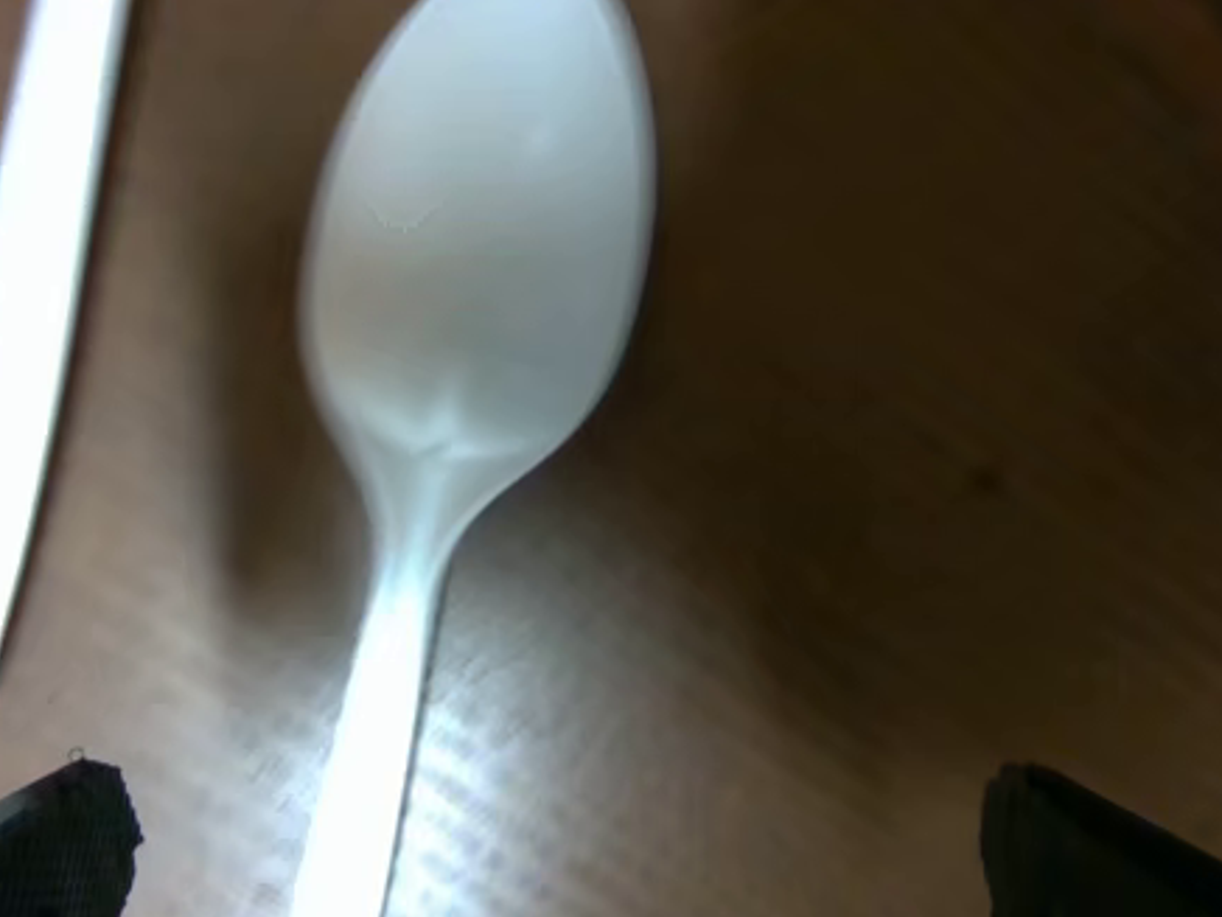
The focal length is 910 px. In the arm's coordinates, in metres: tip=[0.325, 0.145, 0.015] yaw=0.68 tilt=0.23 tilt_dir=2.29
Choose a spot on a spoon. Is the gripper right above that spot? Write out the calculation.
Spoon: pixel (480, 222)
Spot straight below the gripper: (541, 693)
Gap right in the image ≈ -0.007 m
Gap up in the image ≈ 0.061 m
Image right, in the arm's axes = (cos(yaw), sin(yaw)) = (cos(0.68), sin(0.68)) = (0.778, 0.629)
Image up, in the arm's axes = (-sin(yaw), cos(yaw)) = (-0.629, 0.778)
Move = gap right · image right + gap up · image up = -0.007 · (0.778, 0.629) + 0.061 · (-0.629, 0.778) = (-0.044, 0.043) m
Goal = tip + move = (0.325, 0.145) + (-0.044, 0.043) = (0.281, 0.188) m
Distance to move = √((-0.044)² + 0.043²) = 0.062 m
Lined up (within 0.02 m)? 0.062 ≥ 0.02, so no
